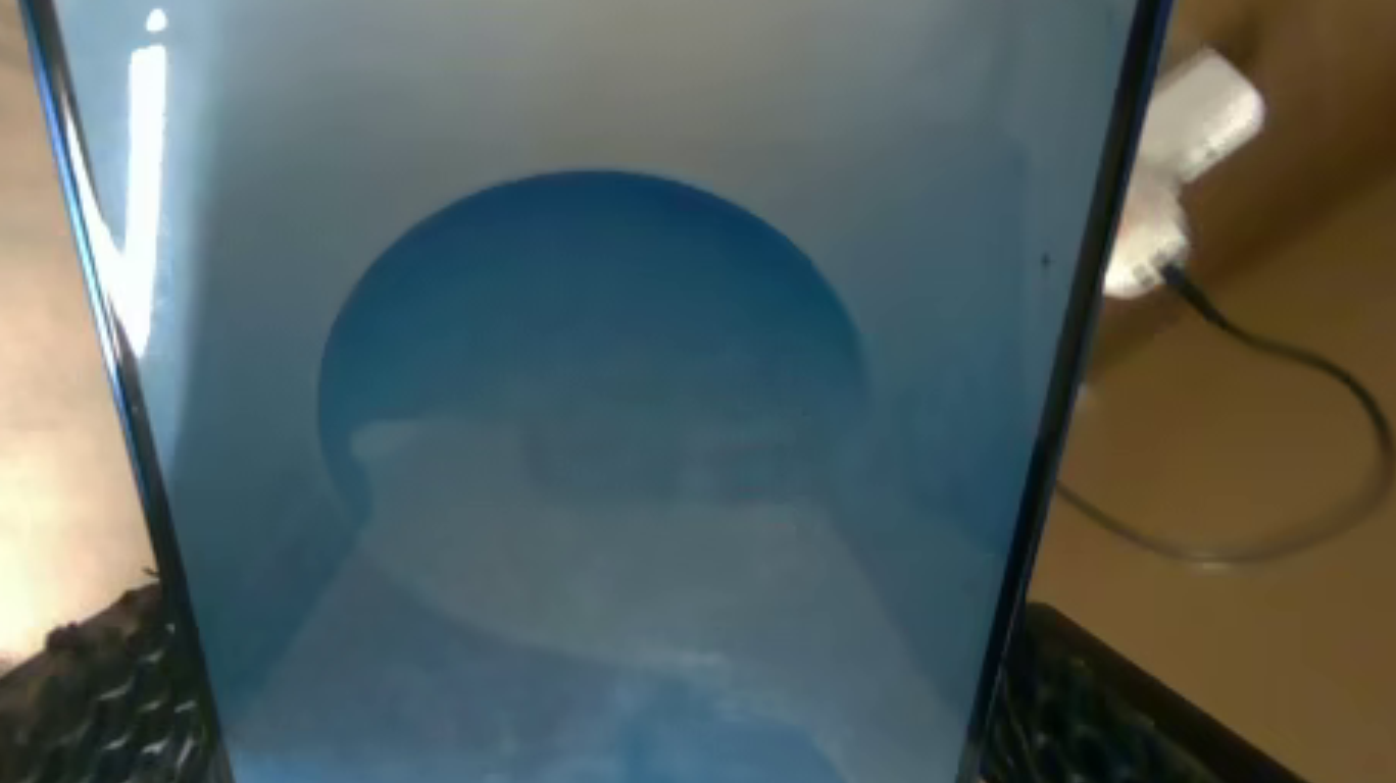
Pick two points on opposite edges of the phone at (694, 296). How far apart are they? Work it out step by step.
Physical span ≈ 7.7 cm
Endpoints: (93, 296), (1094, 296)
Span in pixels = 1094 − 93 = 1001 px
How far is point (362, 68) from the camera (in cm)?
7.0
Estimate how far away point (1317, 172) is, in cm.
65.5
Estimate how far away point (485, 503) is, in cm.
8.5
